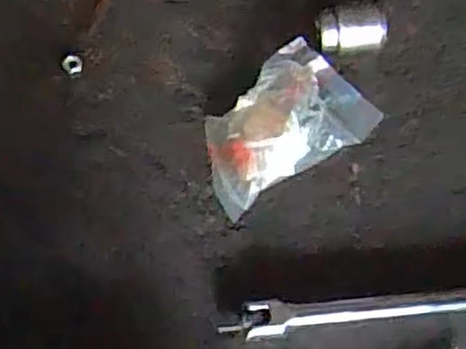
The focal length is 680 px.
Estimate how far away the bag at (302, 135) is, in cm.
59.5
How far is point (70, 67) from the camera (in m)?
0.65
